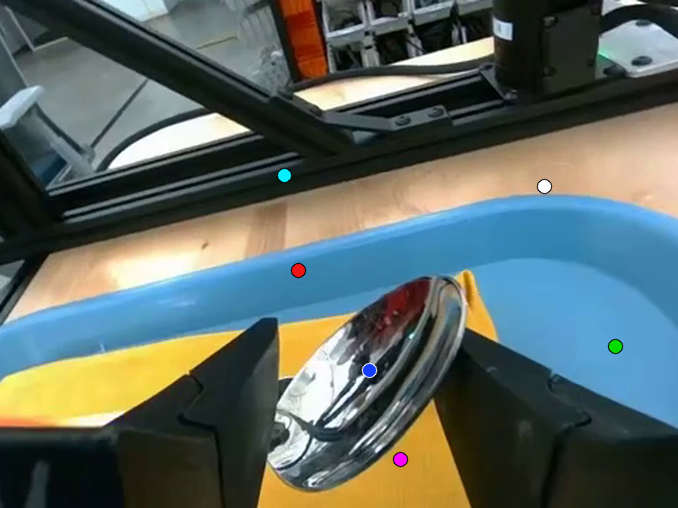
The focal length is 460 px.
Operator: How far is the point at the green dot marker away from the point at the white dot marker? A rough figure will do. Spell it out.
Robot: One hundred six millimetres.
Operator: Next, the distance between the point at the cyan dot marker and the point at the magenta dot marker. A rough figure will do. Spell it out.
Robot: One hundred ninety-four millimetres.
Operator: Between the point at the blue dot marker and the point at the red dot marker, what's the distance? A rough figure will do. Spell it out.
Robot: One hundred twenty-five millimetres.
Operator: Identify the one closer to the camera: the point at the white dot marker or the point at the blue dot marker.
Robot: The point at the blue dot marker.
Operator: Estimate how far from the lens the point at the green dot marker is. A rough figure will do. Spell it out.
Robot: One hundred sixty-six millimetres.
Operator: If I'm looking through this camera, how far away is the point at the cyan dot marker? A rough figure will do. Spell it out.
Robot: Two hundred ninety-one millimetres.
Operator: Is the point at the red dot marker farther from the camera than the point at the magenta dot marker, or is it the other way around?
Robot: The point at the red dot marker.
